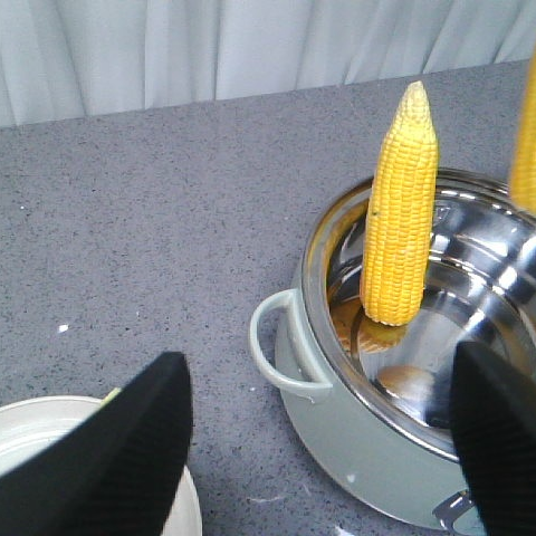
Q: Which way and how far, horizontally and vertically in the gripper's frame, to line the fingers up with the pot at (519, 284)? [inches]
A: 6.7 inches right; 5.0 inches down
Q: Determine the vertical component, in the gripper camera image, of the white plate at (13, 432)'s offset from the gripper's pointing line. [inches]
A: 7.1 inches down
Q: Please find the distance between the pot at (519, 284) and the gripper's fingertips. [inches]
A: about 14.6 inches
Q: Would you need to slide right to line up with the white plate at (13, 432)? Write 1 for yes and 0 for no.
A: 0
